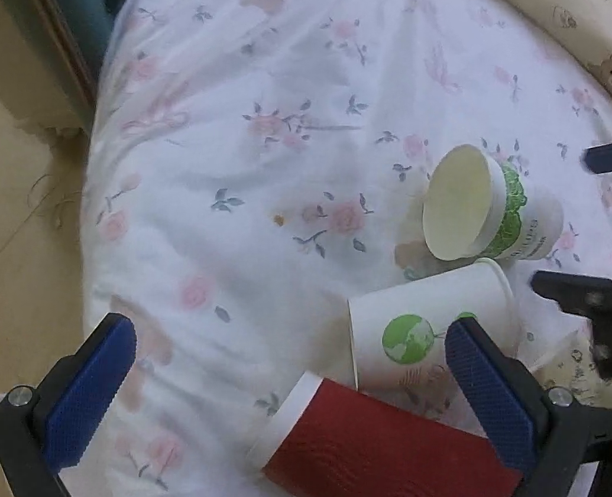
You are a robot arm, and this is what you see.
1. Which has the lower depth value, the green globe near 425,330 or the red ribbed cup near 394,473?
red ribbed cup
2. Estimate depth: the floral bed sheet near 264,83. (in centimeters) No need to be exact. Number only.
25
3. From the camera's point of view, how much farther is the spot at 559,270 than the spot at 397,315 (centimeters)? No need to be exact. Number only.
7
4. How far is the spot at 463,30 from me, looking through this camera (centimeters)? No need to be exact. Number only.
30
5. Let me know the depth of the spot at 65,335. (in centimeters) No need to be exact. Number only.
62
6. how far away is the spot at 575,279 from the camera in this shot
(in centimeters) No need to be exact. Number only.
14
